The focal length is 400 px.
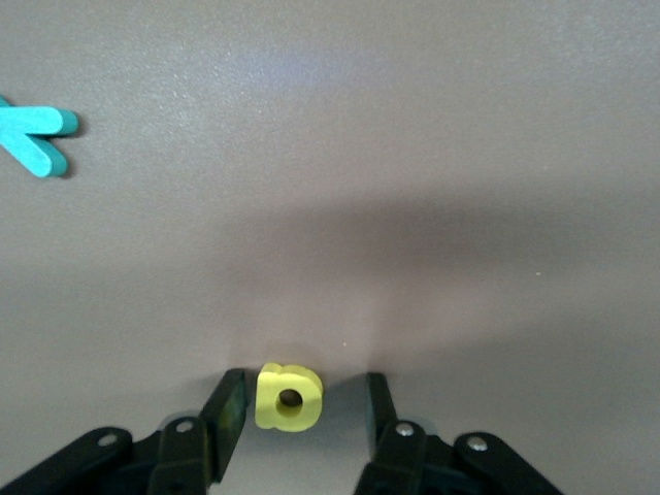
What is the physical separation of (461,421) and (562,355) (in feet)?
0.151

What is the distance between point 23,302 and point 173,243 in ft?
0.211

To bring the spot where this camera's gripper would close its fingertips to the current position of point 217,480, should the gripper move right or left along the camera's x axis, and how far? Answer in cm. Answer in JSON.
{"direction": "left", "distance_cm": 2.6}

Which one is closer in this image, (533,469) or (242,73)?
(533,469)

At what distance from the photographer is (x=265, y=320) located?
149 mm

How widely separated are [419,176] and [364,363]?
0.237 ft

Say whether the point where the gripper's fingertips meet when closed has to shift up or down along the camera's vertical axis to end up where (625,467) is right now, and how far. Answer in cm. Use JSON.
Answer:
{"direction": "down", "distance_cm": 2.8}

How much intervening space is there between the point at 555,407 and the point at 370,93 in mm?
137

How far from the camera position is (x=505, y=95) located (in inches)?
5.18

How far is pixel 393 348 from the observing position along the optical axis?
0.494ft

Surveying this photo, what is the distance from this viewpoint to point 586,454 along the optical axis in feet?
0.517

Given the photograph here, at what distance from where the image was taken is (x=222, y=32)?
0.130m

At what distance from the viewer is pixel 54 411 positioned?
15.9cm

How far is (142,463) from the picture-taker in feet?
0.352

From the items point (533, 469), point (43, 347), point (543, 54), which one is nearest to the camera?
point (533, 469)

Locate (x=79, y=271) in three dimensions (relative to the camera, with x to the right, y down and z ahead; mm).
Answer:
(-94, 8, 147)

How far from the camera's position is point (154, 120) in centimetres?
13.6

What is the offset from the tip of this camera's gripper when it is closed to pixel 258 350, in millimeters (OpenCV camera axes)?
(-17, -21, -12)

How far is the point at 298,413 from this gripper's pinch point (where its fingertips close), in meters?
0.016

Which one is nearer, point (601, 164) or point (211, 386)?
point (601, 164)

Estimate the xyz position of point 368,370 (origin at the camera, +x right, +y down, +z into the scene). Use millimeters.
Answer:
(14, 47, 153)

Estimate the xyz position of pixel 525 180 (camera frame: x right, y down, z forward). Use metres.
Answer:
(0.067, -0.024, 0.137)

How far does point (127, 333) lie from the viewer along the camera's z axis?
0.152 metres

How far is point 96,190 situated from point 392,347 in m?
0.122

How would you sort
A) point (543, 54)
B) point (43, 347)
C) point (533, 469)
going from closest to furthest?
1. point (533, 469)
2. point (543, 54)
3. point (43, 347)

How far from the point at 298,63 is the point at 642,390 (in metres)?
0.175
